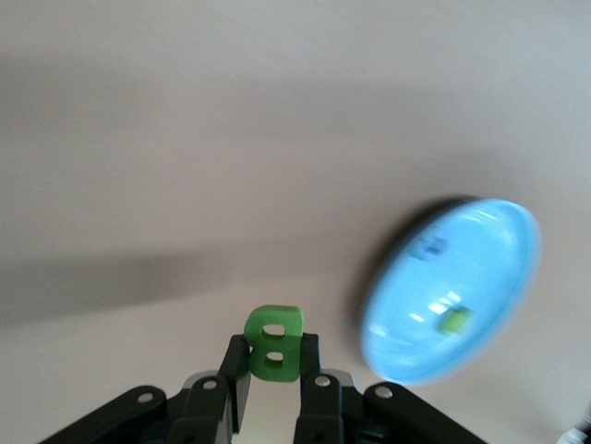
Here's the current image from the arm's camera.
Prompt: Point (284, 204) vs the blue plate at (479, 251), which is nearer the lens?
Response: point (284, 204)

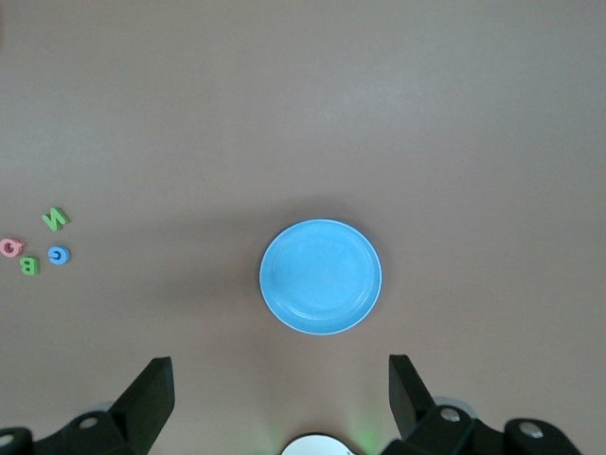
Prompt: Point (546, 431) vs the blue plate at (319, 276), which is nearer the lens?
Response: point (546, 431)

